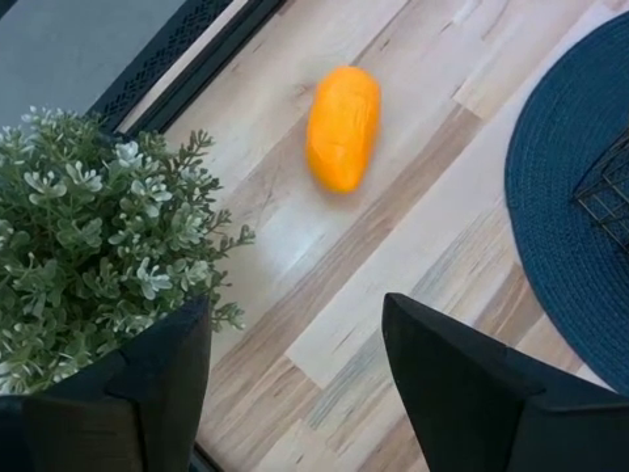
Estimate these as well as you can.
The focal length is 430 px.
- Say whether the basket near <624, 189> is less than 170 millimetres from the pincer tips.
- No.
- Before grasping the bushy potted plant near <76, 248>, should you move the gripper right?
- No.
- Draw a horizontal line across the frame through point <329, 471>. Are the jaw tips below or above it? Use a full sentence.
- The jaw tips appear above point <329, 471> in the frame.
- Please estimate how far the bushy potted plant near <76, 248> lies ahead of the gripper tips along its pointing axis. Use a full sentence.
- The axial distance from the jaws to the bushy potted plant near <76, 248> is 3.7 inches.
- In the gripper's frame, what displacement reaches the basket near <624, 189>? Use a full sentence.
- It's 11.4 inches to the right, 0.9 inches down and 9.5 inches forward.
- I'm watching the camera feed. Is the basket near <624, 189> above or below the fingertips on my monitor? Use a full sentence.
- In the frame, the basket near <624, 189> is above the fingertips.
